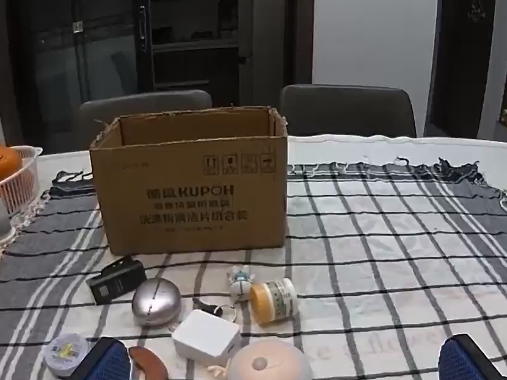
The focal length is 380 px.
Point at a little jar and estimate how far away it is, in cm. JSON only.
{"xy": [273, 299], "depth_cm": 36.1}
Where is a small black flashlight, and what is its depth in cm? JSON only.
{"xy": [114, 280], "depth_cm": 39.5}
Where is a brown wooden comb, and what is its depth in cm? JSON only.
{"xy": [148, 368], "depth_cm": 30.9}
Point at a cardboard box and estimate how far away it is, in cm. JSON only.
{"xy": [190, 188], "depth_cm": 42.1}
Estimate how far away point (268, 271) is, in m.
0.450
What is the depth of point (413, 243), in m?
0.506
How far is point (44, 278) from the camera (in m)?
0.423
